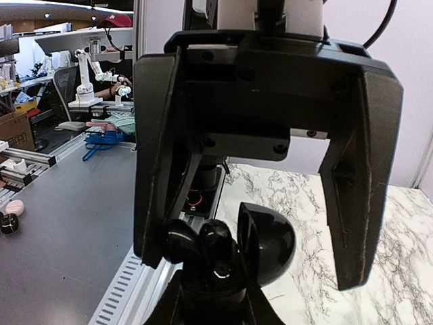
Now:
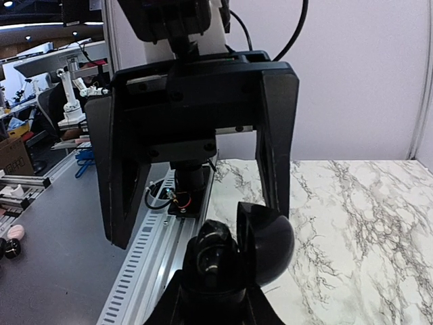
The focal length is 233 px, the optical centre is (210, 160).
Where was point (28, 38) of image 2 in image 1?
[46, 15]
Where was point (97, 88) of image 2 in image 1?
[113, 74]
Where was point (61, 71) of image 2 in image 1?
[80, 52]
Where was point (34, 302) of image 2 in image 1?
[28, 284]
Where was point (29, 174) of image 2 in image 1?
[32, 150]
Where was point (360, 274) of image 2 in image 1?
[361, 291]
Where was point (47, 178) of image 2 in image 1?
[53, 157]
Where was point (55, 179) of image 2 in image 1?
[60, 158]
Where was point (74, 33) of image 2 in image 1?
[93, 18]
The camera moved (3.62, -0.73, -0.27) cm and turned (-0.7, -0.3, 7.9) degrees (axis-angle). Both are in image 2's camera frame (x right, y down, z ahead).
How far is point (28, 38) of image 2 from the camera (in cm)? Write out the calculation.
Match in image 1: (46, 15)
Lens distortion: too large to triangulate
Estimated depth: about 345.8 cm
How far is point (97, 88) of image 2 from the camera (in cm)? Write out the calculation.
Match in image 1: (113, 74)
Lens distortion: too large to triangulate
Estimated depth: about 106.4 cm
